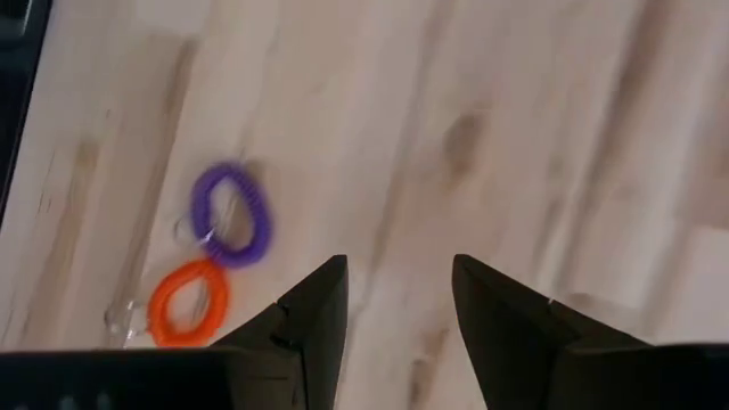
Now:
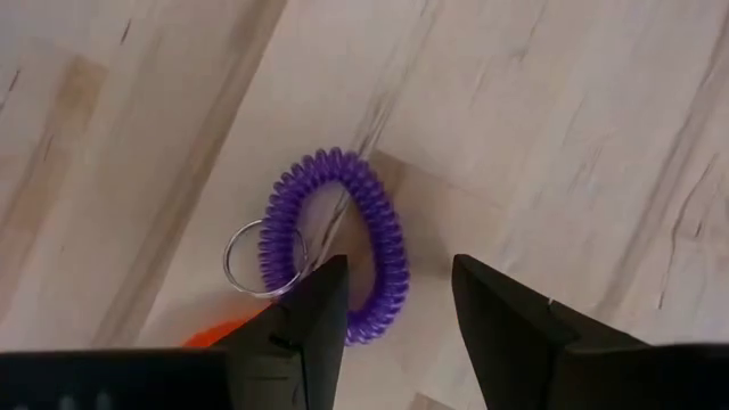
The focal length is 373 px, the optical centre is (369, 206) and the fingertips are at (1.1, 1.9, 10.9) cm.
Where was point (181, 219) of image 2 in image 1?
[149, 213]
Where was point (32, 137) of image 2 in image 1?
[66, 181]
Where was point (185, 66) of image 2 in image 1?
[141, 127]
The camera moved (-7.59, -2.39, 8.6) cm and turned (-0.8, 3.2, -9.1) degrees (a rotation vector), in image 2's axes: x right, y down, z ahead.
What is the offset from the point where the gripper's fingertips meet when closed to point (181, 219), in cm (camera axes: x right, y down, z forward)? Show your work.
Same point in image 1: (149, 213)
Lens distortion: small
With the camera's turn undone = (149, 213) rotated by (0.8, -3.2, 9.1) degrees = (122, 170)
Shift in x = 122 − 181 = -59 px
Pixels from centre = 122 − 369 = -247 px
Depth = (focal length × move right − pixels from centre × move ahead) / shift = (373 × (-7.59) − (-247) × 8.6) / (-59) = (-2831.07 − (-2124.2)) / (-59) = -706.87 / (-59) = 12.0 cm
Right of the camera = (x − centre x) × depth / focal length = (181 − 369) × 12.0 / 373 = -6.0 cm
Down from the camera = (y − centre y) × depth / focal length = (219 − 206) × 12.0 / 373 = 0.4 cm
From the fingertips = (right, down, depth) − fingertips = (-6.0, 0.4, 12.0) − (1.1, 1.9, 10.9) = (-7.1, -1.5, 1.1) cm
Between the fingers? no
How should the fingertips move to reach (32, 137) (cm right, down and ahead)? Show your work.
Same point in image 1: (66, 181)
Lens distortion: small, but the parallax is too slight for a reliable depth
Depth ≈ 12.2 cm
Right of the camera ≈ -11.2 cm
Down from the camera ≈ -2.3 cm
From the fingertips = (right, down, depth) − fingertips = (-11.2, -2.3, 12.2) − (1.1, 1.9, 10.9) = (-12.3, -4.2, 1.3) cm
Between the fingers? no
